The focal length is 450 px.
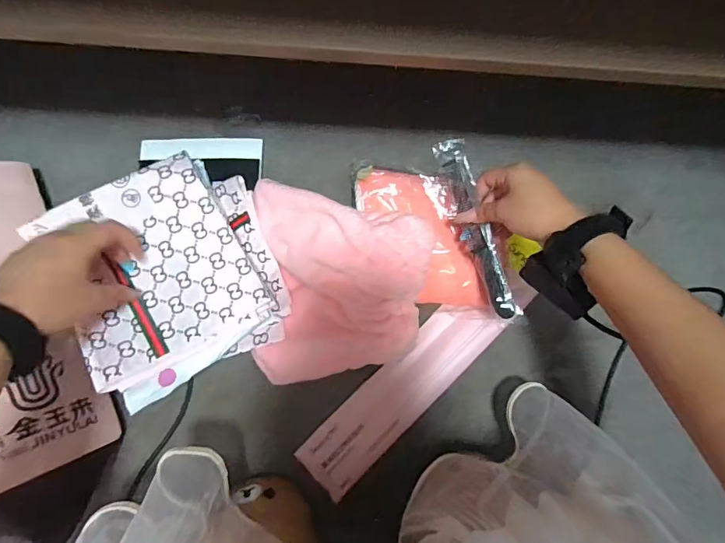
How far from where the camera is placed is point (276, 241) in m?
0.482

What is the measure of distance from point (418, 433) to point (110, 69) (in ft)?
1.775

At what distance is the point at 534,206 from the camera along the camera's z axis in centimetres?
38.9

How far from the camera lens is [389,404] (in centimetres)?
52.4

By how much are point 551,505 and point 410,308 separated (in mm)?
213

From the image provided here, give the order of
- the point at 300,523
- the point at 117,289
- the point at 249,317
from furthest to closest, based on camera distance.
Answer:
the point at 300,523, the point at 249,317, the point at 117,289

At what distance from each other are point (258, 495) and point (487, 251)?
13.59 inches

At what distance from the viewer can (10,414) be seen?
0.432m

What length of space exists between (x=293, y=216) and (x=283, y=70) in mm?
196

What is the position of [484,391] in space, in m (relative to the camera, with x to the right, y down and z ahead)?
(0.147, 0.144, 0.535)

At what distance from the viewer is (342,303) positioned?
1.526 ft

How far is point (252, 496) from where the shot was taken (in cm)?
46.8

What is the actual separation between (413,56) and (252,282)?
340mm

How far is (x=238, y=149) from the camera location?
1.747 feet

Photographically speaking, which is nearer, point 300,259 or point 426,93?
point 300,259

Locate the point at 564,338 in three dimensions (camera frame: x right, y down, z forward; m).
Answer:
(0.243, 0.081, 0.532)

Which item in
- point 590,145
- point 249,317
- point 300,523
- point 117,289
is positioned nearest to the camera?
point 117,289

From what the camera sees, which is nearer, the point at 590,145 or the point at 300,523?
the point at 300,523

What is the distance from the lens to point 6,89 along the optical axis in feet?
1.670

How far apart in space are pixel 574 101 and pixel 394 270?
31.8 centimetres

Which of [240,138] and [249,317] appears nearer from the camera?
[249,317]

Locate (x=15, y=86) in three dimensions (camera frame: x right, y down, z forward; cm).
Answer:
(-37.1, -19.9, 50.9)

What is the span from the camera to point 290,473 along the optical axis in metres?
0.507
